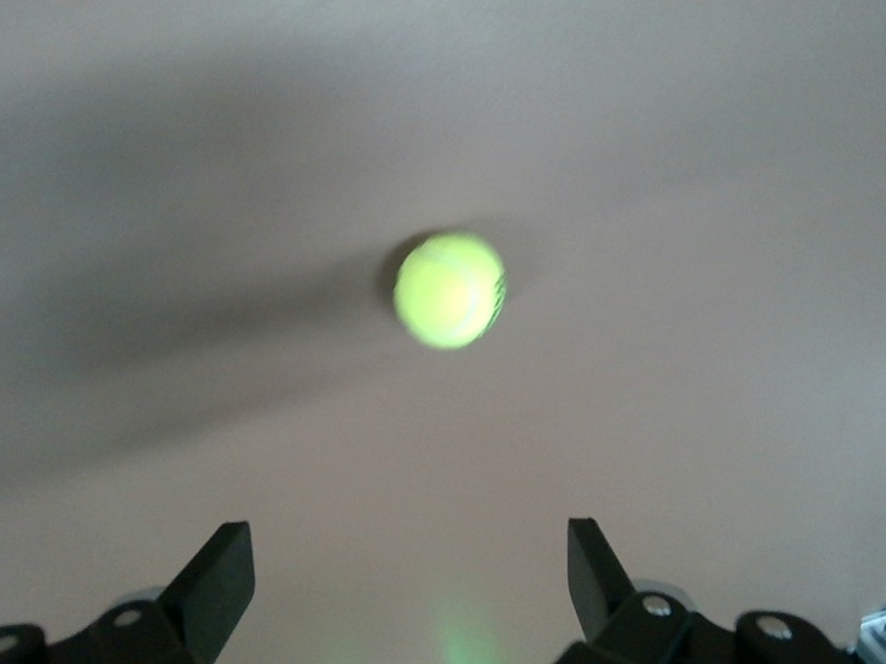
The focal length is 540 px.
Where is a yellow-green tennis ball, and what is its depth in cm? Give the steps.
Pixel: (450, 287)
Edge pixels: (409, 330), (492, 248)
Span in pixels = √((492 − 409)² + (330 − 248)²) = 117 px
True span ≈ 7.1 cm
Depth = focal length × true span ÷ span in pixels = 540 × 7.1 ÷ 117 = 32.8 cm
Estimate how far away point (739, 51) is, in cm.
32.9
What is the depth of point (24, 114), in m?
0.27
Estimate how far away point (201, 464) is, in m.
0.39
